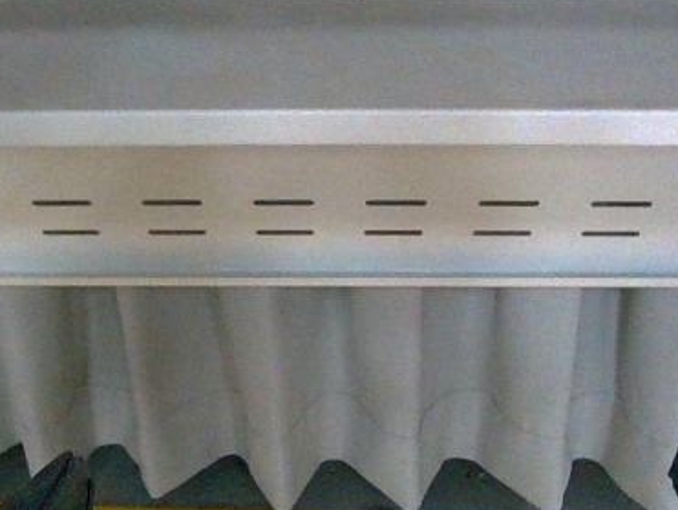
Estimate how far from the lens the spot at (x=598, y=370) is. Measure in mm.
778mm
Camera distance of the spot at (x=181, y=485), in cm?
81cm
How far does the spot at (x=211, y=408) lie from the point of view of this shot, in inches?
32in
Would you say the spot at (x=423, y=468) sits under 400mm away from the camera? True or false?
False
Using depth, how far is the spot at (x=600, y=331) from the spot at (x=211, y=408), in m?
0.42m
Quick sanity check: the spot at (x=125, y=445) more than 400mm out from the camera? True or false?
True
